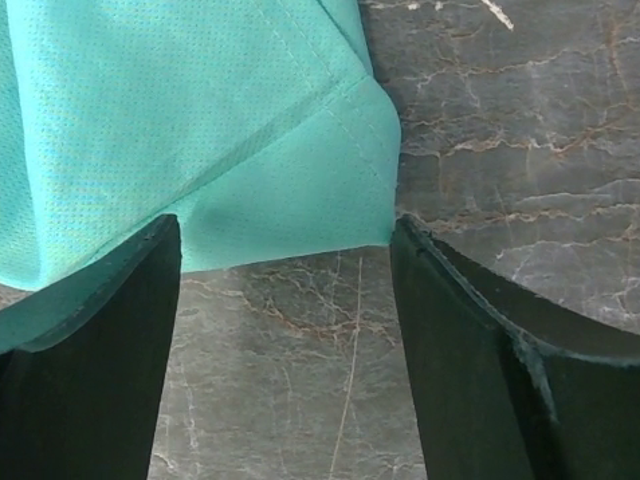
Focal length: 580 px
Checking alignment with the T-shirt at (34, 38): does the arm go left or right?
left
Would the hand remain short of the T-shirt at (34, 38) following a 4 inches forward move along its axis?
Nope
